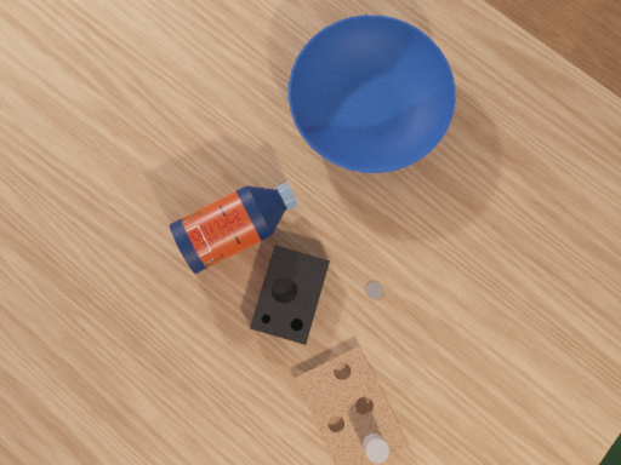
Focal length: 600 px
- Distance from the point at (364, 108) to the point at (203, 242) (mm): 255
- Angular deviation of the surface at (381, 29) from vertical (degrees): 30
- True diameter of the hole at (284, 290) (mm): 29
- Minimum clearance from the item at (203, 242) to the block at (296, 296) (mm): 11
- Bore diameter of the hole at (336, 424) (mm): 18
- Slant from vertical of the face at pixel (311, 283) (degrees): 90
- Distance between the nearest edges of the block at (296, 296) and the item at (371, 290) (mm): 49
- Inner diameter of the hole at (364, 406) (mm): 20
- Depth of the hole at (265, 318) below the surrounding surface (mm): 14
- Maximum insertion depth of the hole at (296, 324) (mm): 20
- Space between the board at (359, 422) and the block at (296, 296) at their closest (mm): 27
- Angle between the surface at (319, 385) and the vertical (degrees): 90
